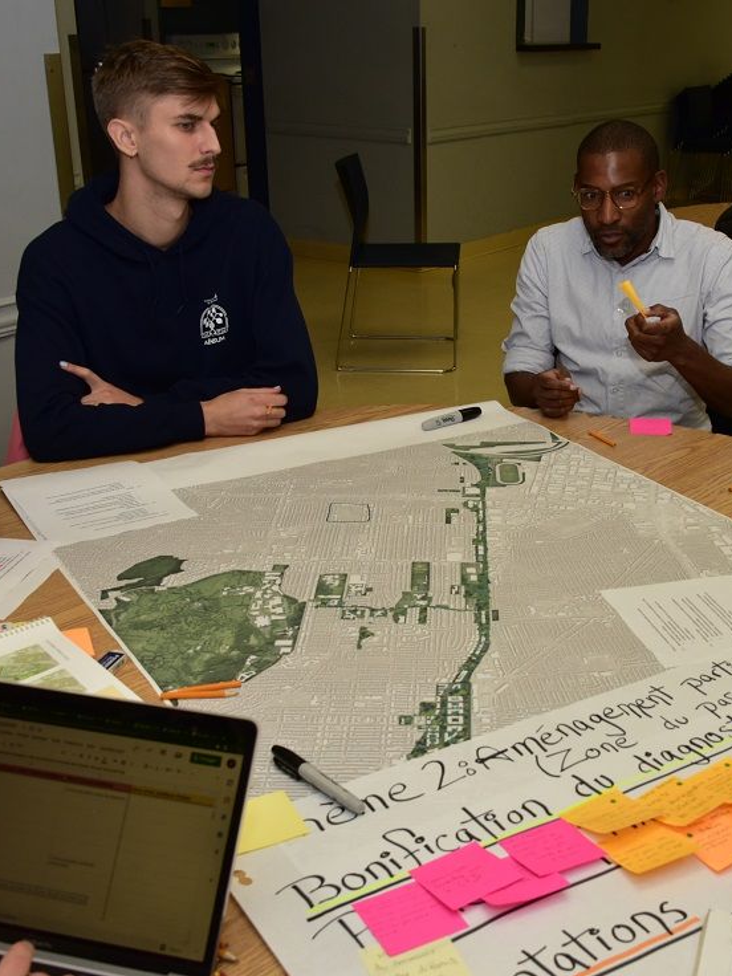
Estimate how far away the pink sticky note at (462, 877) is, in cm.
109.2
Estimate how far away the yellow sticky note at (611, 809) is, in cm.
117.7
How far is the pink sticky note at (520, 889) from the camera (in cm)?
107.2
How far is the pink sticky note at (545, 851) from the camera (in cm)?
112.9
